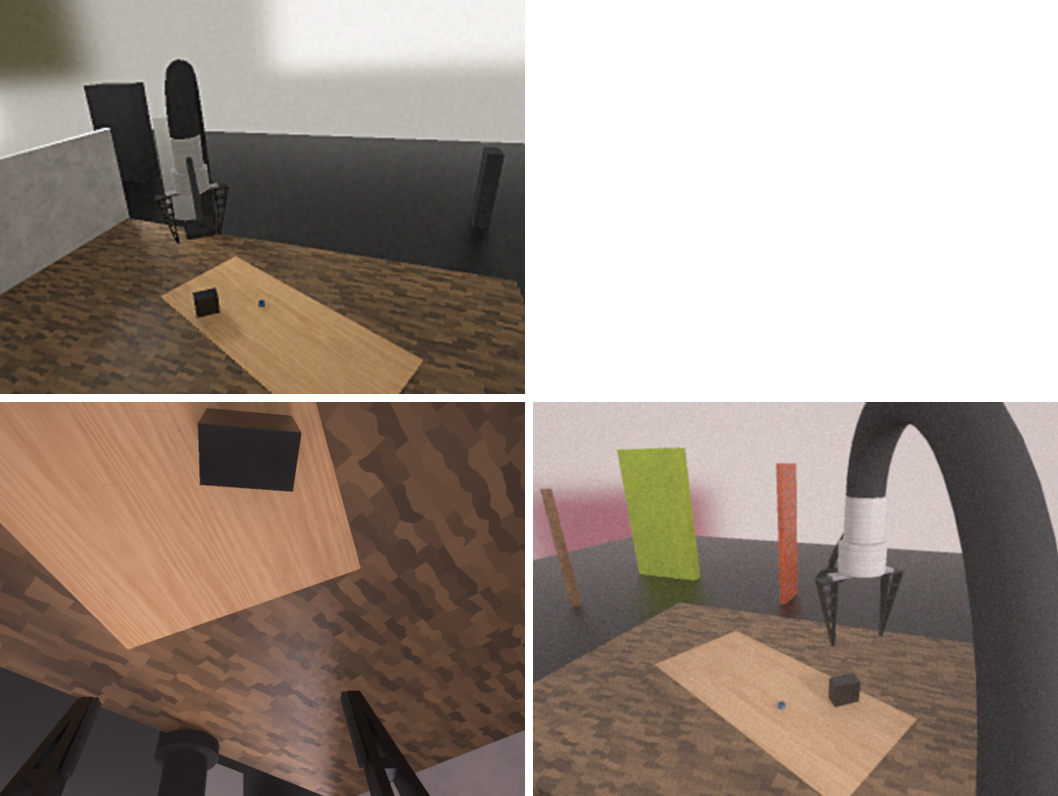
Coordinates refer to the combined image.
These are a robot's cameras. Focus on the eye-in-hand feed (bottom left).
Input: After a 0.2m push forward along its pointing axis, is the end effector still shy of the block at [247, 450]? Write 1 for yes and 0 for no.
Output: 0
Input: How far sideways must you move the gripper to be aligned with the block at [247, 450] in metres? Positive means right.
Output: +0.012
